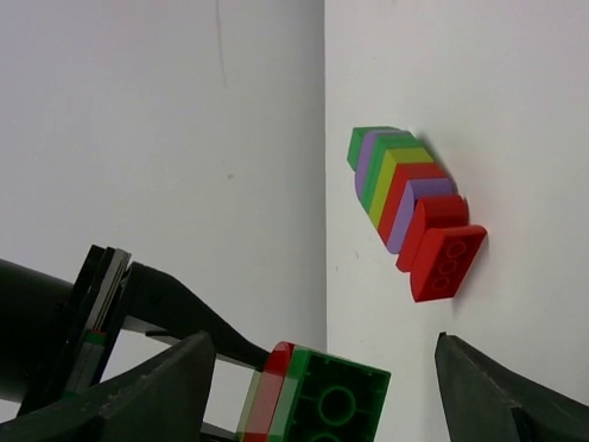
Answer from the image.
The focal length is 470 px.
Moving the green brick seen at (322, 433) horizontally to reach the purple brick seen at (432, 187): right or left? Answer: right
If a person carried the green brick seen at (322, 433) to the purple brick seen at (432, 187), would they be moving it farther from the camera or closer to the camera? Answer: farther
Does the lime-green brick seen at (356, 137) lie more than 60cm away from the gripper's fingertips in a direct line? Answer: nope
